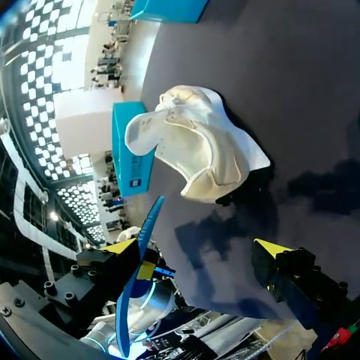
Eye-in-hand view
**Question:** What's the z-distance of the spot at pixel (80, 201) from the camera? Measure in meters.
**Answer:** 6.74 metres

**Question:** Nearer to camera: the shoe at (200, 149), or the spot at pixel (250, 152)?
**Answer:** The spot at pixel (250, 152)

**Question:** Checking: how far is the spot at pixel (95, 157) from my camera right now? Measure in meters.
**Answer:** 6.57 metres

**Question:** Estimate the camera's range to the spot at pixel (254, 72). Measure in meters.
**Answer:** 0.18 metres

